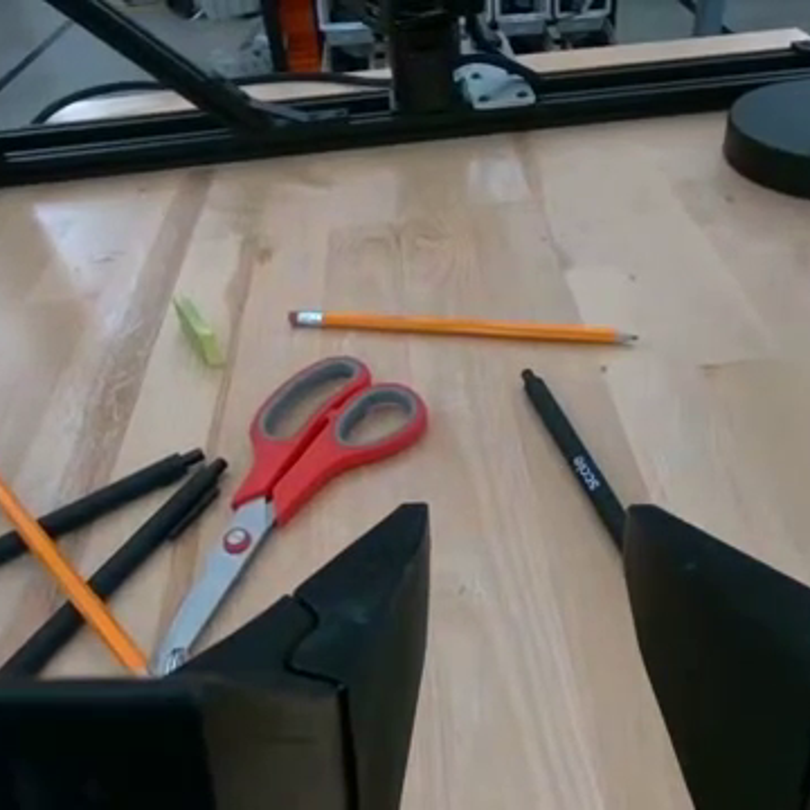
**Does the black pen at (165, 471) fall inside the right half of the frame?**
no

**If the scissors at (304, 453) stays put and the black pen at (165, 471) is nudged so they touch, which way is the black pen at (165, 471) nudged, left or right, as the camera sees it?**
right

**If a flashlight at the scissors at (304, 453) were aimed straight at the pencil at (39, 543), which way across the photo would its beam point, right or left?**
left

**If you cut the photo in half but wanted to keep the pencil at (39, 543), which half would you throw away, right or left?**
right

